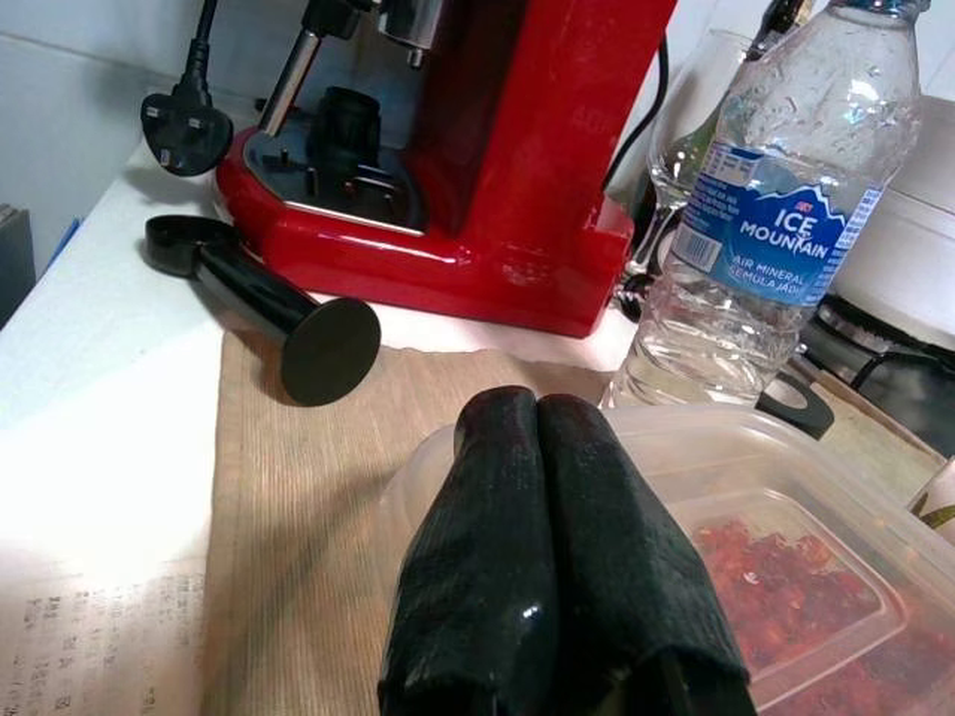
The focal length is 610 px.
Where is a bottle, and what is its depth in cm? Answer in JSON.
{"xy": [816, 127], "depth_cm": 20.6}
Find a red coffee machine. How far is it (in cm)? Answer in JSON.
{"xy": [485, 223], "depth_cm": 33.9}
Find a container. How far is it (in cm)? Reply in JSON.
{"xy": [833, 582], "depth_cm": 18.5}
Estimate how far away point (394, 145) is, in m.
0.509
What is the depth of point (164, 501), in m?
0.188
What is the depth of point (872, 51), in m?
0.202
